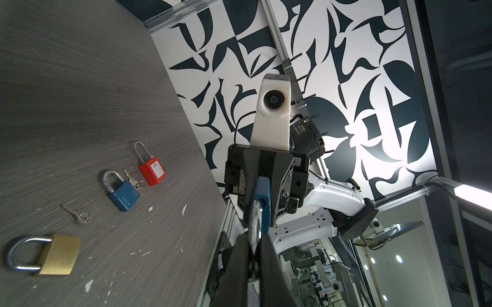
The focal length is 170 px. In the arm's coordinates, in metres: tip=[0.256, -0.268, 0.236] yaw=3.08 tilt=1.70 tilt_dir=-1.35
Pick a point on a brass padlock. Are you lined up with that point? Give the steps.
Brass padlock: pixel (57, 254)
Where the gripper would land if lowered vertically: below the image
Gap right in the image ≈ -0.025 m
Gap up in the image ≈ 0.078 m
Image right, in the arm's axes = (cos(yaw), sin(yaw)) = (cos(3.08), sin(3.08)) = (-0.998, 0.062)
Image up, in the arm's axes = (-sin(yaw), cos(yaw)) = (-0.062, -0.998)
Move = gap right × image right + gap up × image up = -0.025 × (-0.998, 0.062) + 0.078 × (-0.062, -0.998) = (0.020, -0.079) m
New position = tip + move = (0.256, -0.268) + (0.020, -0.079) = (0.276, -0.347) m
Length of the move = √(0.020² + (-0.079)²) = 0.081 m
Lined up (within 0.02 m)? 0.081 ≥ 0.02, so no
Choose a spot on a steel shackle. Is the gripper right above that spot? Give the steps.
Steel shackle: pixel (256, 225)
Where the gripper would land if lowered vertically: below the image
Gap right in the image ≈ -0.012 m
Gap up in the image ≈ -0.005 m (as if seen from straight overhead; perspective puts the point's pixel above the landing spot)
Image right, in the arm's axes = (cos(yaw), sin(yaw)) = (cos(3.08), sin(3.08)) = (-0.998, 0.062)
Image up, in the arm's axes = (-sin(yaw), cos(yaw)) = (-0.062, -0.998)
Move = gap right × image right + gap up × image up = -0.012 × (-0.998, 0.062) + (-0.005) × (-0.062, -0.998) = (0.012, 0.004) m
New position = tip + move = (0.256, -0.268) + (0.012, 0.004) = (0.268, -0.264) m
Length of the move = √(0.012² + 0.004²) = 0.013 m
Lined up (within 0.02 m)? 0.013 < 0.02, so yes
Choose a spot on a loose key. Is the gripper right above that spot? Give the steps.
Loose key: pixel (77, 214)
Where the gripper would land if lowered vertically: below the image
Gap right in the image ≈ -0.049 m
Gap up in the image ≈ 0.117 m
Image right, in the arm's axes = (cos(yaw), sin(yaw)) = (cos(3.08), sin(3.08)) = (-0.998, 0.062)
Image up, in the arm's axes = (-sin(yaw), cos(yaw)) = (-0.062, -0.998)
Move = gap right × image right + gap up × image up = -0.049 × (-0.998, 0.062) + 0.117 × (-0.062, -0.998) = (0.042, -0.120) m
New position = tip + move = (0.256, -0.268) + (0.042, -0.120) = (0.298, -0.388) m
Length of the move = √(0.042² + (-0.120)²) = 0.127 m
Lined up (within 0.02 m)? 0.127 ≥ 0.02, so no
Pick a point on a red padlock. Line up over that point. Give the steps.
Red padlock: pixel (152, 169)
Where the gripper would land if lowered vertically: below the image
Gap right in the image ≈ -0.055 m
Gap up in the image ≈ 0.250 m
Image right, in the arm's axes = (cos(yaw), sin(yaw)) = (cos(3.08), sin(3.08)) = (-0.998, 0.062)
Image up, in the arm's axes = (-sin(yaw), cos(yaw)) = (-0.062, -0.998)
Move = gap right × image right + gap up × image up = -0.055 × (-0.998, 0.062) + 0.250 × (-0.062, -0.998) = (0.039, -0.253) m
New position = tip + move = (0.256, -0.268) + (0.039, -0.253) = (0.295, -0.521) m
Length of the move = √(0.039² + (-0.253)²) = 0.256 m
Lined up before the move (within 0.02 m)? 0.256 ≥ 0.02, so no
